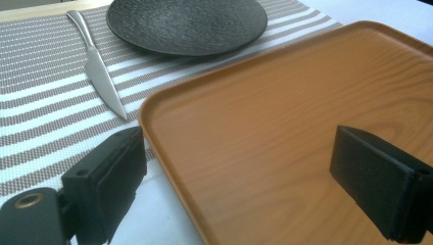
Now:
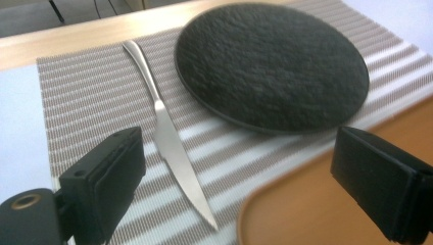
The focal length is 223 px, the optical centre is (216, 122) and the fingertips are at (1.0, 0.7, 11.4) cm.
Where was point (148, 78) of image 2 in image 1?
[85, 33]
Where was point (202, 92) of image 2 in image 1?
[128, 36]
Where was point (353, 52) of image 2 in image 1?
[255, 3]
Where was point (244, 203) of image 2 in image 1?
[144, 102]
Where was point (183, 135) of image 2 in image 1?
[110, 68]
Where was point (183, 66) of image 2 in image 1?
[113, 21]
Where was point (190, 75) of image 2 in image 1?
[119, 26]
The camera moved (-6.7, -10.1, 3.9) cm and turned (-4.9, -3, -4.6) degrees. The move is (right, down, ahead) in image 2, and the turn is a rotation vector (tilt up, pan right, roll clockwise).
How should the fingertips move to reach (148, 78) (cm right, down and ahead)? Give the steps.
In image 1: (85, 33)
Lens distortion: small
With the camera's turn undone = (85, 33) rotated by (4.9, 3, 4.6) degrees = (104, 3)
Parallax in y = 3 - 78 = -75 px
Pixels from centre = 3 - 122 = -119 px
Depth = (focal length × move down - pixels from centre × move ahead) / parallax = (223 × (-10.1) - (-119) × 3.9) / (-75) = (-2252.3 - (-464.1)) / (-75) = -1788.2 / (-75) = 23.8 cm
Right of the camera = (x - centre x) × depth / focal length = (148 - 216) × 23.8 / 223 = -7.3 cm
Down from the camera = (y - centre y) × depth / focal length = (78 - 122) × 23.8 / 223 = -4.7 cm
Offset = (right, down, depth) - fingertips = (-7.3, -4.7, 23.8) - (1.0, 0.7, 11.4) = (-8.3, -5.4, 12.4) cm
If I closed now, would that point be between the fingertips? no
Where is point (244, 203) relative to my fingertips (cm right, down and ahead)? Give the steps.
In image 1: (144, 102)
Lens distortion: small
With the camera's turn undone = (144, 102) rotated by (4.9, 3, 4.6) degrees = (158, 78)
Parallax in y = 78 - 203 = -125 px
Pixels from centre = 78 - 122 = -44 px
Depth = (focal length × move down - pixels from centre × move ahead) / parallax = (223 × (-10.1) - (-44) × 3.9) / (-125) = (-2252.3 - (-171.6)) / (-125) = -2080.7 / (-125) = 16.6 cm
Right of the camera = (x - centre x) × depth / focal length = (244 - 216) × 16.6 / 223 = 2.1 cm
Down from the camera = (y - centre y) × depth / focal length = (203 - 122) × 16.6 / 223 = 6.0 cm
Offset = (right, down, depth) - fingertips = (2.1, 6.0, 16.6) - (1.0, 0.7, 11.4) = (1.1, 5.3, 5.2) cm
If I closed now, would that point be between the fingertips? no
